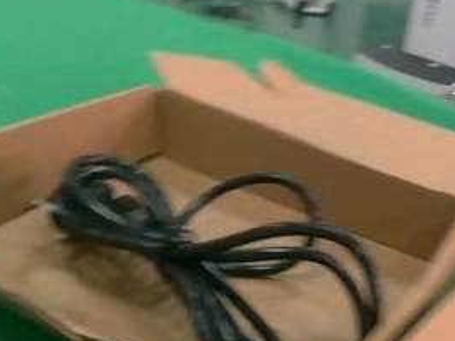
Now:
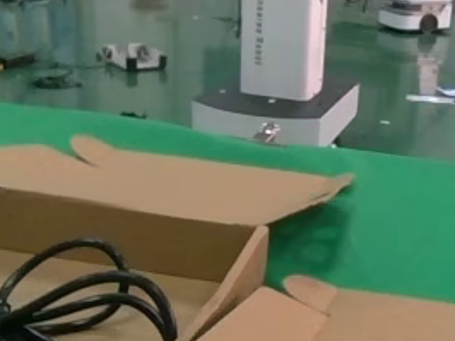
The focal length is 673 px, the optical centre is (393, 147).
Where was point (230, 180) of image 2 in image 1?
[424, 139]
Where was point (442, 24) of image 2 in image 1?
out of view
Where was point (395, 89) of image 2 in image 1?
out of view
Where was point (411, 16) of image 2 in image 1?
out of view
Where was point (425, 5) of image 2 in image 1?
out of view
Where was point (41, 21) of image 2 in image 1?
out of view
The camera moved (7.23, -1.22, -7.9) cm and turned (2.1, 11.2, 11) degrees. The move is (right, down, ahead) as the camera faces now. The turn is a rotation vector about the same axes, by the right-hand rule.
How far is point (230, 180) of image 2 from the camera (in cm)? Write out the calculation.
Same point in image 1: (424, 139)
Lens distortion: small
Without the rotation = (424, 139) rotated by (-2.1, -11.2, -11) degrees = (293, 171)
Shift in x = 293 − 230 = 63 px
Pixels from centre = 293 − 393 = -100 px
Depth = (focal length × move right − pixels from centre × move ahead) ÷ shift = (673 × 7.23 − (-100) × (-7.9)) ÷ 63 = (4865.79 − 790) ÷ 63 = 4075.79 ÷ 63 = 64.7 cm
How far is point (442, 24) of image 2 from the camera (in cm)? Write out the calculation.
Same point in image 1: out of view, so can't triangulate
Depth ≈ 568.8 cm
